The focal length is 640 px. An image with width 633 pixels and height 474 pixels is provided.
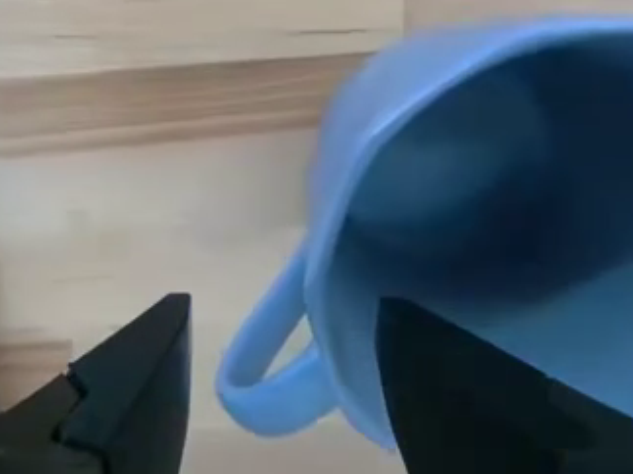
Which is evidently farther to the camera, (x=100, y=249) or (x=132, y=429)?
(x=100, y=249)

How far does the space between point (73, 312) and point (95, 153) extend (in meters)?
0.058

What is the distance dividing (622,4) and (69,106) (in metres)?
0.170

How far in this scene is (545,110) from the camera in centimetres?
18.7

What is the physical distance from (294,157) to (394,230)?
3.9cm

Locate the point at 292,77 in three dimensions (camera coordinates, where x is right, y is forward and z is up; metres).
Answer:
(-0.008, 0.196, 0.050)

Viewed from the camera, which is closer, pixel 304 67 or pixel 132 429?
pixel 132 429

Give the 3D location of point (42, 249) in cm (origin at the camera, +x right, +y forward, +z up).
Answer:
(-9.4, 20.7, -0.4)

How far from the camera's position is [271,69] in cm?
19.5

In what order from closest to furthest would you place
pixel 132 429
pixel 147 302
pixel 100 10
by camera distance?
pixel 132 429, pixel 100 10, pixel 147 302

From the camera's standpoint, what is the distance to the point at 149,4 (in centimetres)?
18.4

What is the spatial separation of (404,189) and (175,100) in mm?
76

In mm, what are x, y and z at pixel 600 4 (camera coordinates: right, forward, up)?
(83, 196, 69)

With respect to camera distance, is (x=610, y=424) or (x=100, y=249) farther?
(x=100, y=249)

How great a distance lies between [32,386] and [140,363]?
0.175m

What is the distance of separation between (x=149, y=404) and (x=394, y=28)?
0.502 feet

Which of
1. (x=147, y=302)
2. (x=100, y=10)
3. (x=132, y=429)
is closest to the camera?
(x=132, y=429)

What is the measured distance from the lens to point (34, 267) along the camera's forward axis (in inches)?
8.21

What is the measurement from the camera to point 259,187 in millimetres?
207

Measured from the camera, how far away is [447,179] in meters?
0.198

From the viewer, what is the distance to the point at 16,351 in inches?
8.62

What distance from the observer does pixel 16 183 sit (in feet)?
0.651

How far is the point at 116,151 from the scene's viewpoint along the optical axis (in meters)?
0.198
